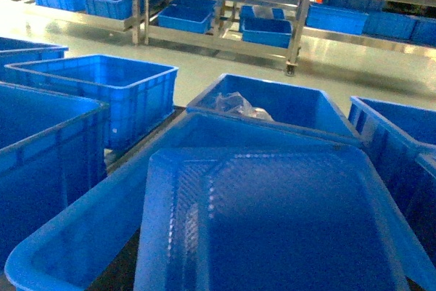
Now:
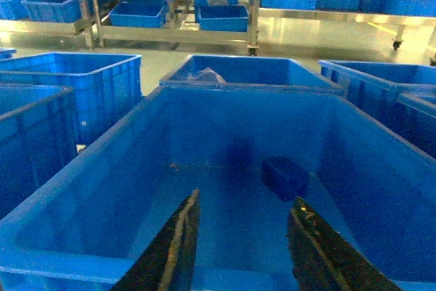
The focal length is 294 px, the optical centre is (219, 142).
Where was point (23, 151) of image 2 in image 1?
[57, 161]
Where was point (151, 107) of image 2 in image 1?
[176, 134]
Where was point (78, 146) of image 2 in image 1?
[106, 151]
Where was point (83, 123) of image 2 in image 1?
[114, 130]
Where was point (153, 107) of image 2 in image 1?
[178, 134]
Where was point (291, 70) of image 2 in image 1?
[320, 106]
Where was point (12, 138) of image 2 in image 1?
[50, 151]
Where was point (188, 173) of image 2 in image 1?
hidden
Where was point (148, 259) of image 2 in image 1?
on the gripper
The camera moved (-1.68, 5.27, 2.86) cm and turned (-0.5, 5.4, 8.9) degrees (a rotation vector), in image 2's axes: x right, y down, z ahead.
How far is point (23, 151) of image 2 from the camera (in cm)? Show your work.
Match in image 1: (57, 161)
Lens distortion: small
Without the rotation = (57, 161) rotated by (0.5, -5.4, -8.9) degrees = (24, 188)
Shift in y = 188 - 151 = 37 px
Pixels from centre = 188 - 142 = 46 px
Depth = (focal length × move down - pixels from centre × move ahead) / shift = (294 × 5.27 - 46 × 2.86) / 37 = (1549.38 - 131.56) / 37 = 1417.82 / 37 = 38.3 cm
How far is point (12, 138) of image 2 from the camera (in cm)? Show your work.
Match in image 1: (50, 151)
Lens distortion: small
Without the rotation = (50, 151) rotated by (0.5, -5.4, -8.9) degrees = (15, 179)
Shift in y = 179 - 138 = 41 px
Pixels from centre = 179 - 142 = 37 px
Depth = (focal length × move down - pixels from centre × move ahead) / shift = (294 × 5.27 - 37 × 2.86) / 41 = (1549.38 - 105.82) / 41 = 1443.56 / 41 = 35.2 cm
